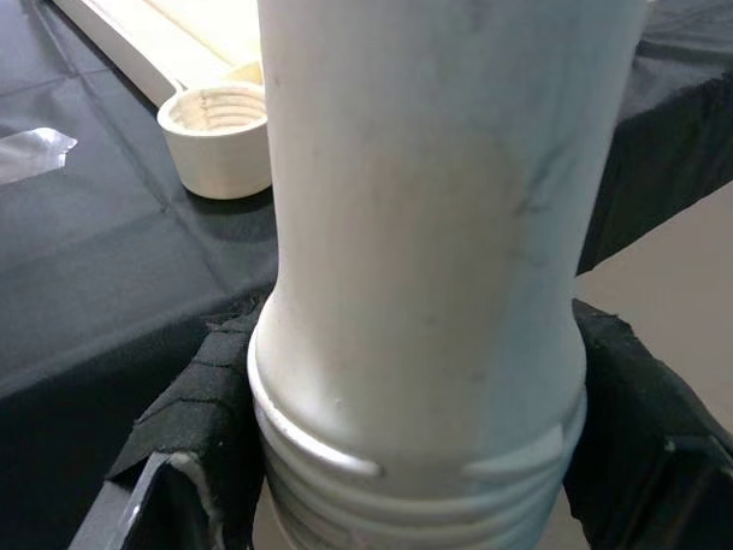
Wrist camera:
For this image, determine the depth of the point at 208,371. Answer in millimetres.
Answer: 71
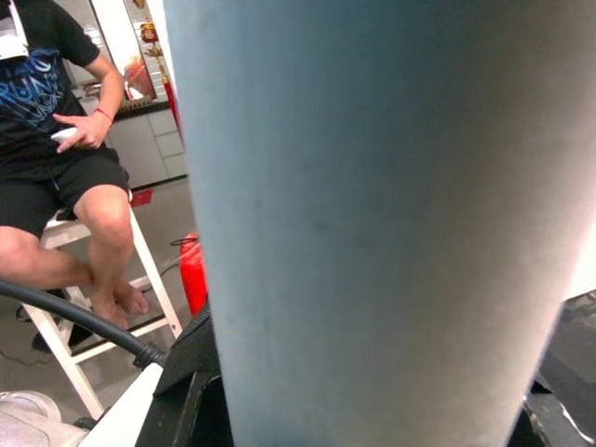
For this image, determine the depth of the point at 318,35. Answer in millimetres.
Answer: 36
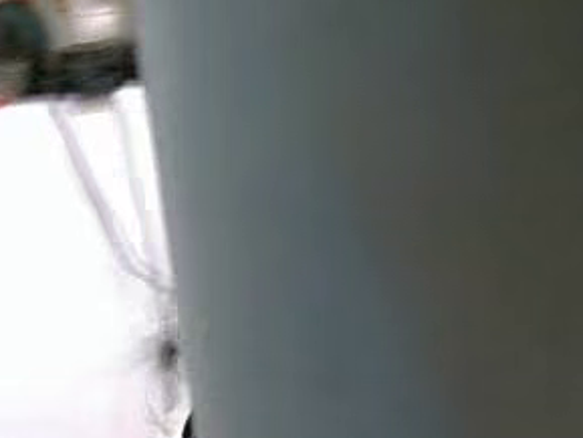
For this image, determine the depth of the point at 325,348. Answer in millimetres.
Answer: 46
